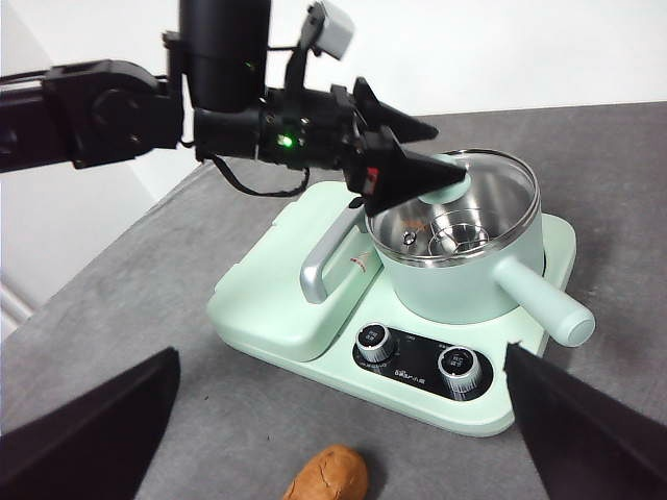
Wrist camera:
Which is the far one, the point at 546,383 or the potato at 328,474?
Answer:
My answer is the potato at 328,474.
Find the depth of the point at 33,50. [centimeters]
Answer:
Close to 123.3 cm.
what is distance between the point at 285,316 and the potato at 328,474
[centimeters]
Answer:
The distance is about 15.8 cm.
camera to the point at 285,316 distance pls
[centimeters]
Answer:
Its depth is about 48.3 cm.
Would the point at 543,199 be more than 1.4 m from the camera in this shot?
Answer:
no
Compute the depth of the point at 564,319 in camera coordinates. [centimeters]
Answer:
Its depth is about 33.2 cm.
